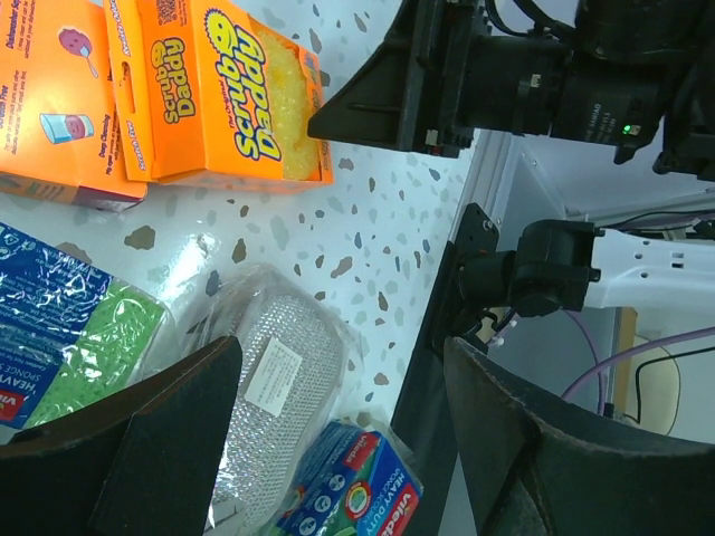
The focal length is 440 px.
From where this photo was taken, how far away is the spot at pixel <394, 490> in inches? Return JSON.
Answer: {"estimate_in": 12.9}
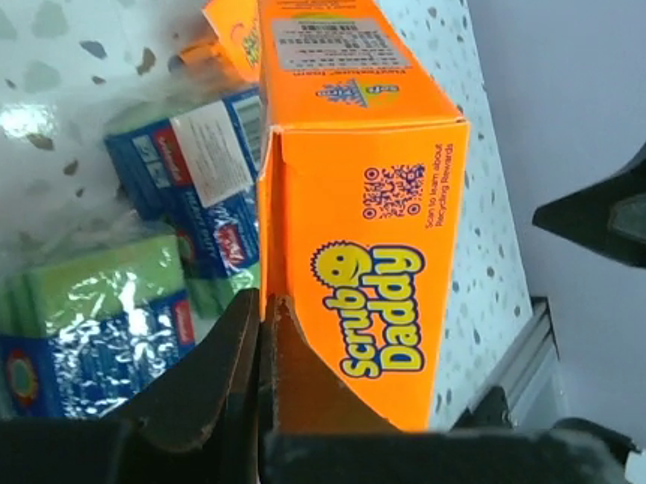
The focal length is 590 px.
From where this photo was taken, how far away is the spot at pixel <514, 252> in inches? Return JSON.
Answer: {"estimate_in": 30.7}
